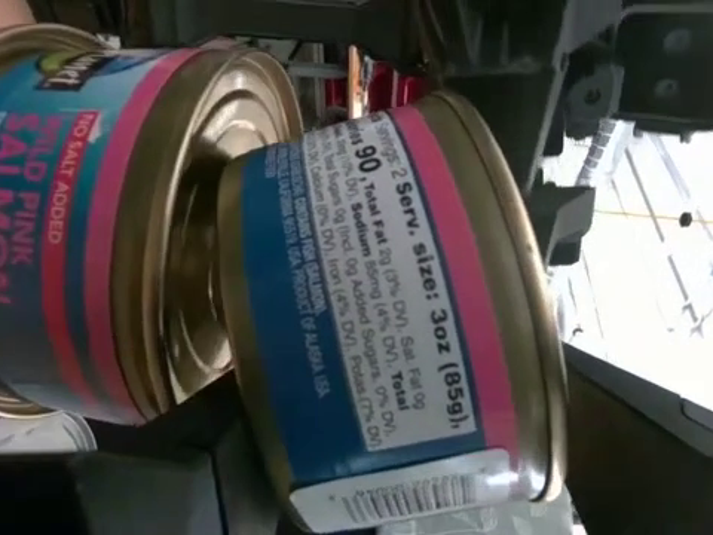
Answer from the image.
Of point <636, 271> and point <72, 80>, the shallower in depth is point <72, 80>.
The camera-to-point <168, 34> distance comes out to 494 mm.
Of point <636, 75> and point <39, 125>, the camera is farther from point <636, 75>.
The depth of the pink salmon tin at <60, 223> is 72 mm.
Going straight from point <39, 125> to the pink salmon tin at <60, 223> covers 17 mm.
